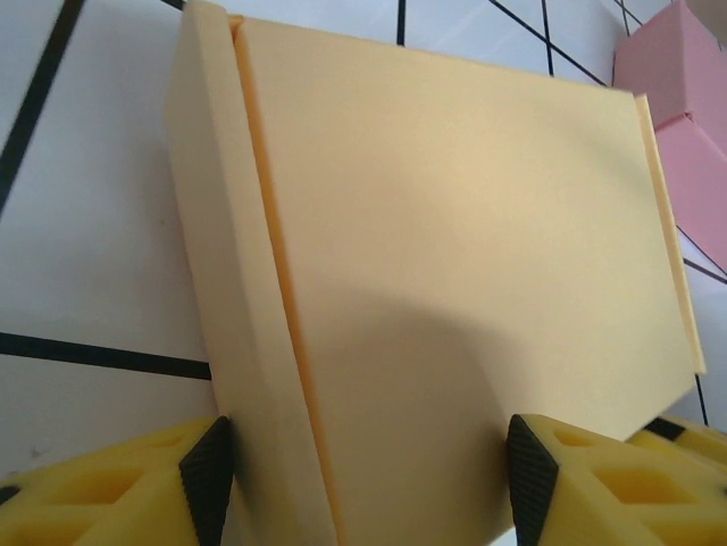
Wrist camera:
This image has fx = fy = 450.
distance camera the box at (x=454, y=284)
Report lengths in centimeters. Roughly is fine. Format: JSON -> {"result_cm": 9}
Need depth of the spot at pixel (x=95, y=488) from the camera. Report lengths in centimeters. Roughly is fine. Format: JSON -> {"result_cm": 7}
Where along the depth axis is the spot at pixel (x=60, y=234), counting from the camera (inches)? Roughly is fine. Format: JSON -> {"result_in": 4}
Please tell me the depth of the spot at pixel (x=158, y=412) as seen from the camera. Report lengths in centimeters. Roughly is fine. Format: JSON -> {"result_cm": 10}
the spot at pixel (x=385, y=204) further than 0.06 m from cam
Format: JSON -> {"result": true}
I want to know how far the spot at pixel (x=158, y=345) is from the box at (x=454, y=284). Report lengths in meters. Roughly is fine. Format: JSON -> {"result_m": 0.07}
